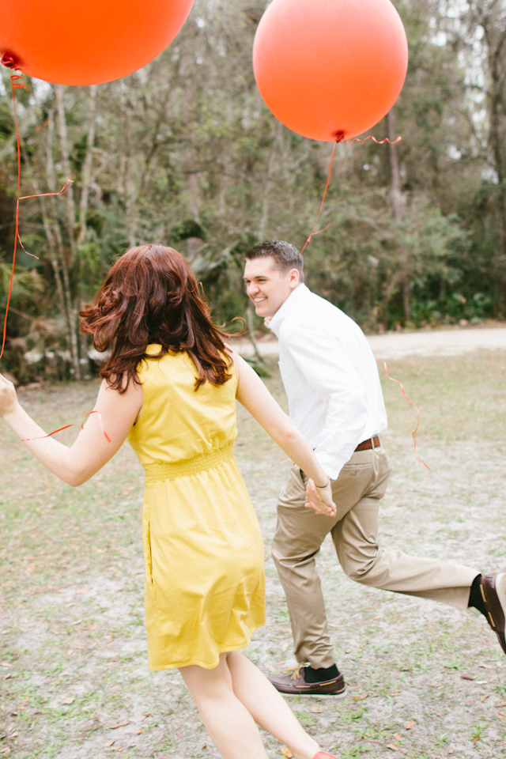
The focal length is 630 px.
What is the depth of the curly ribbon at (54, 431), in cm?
176.7
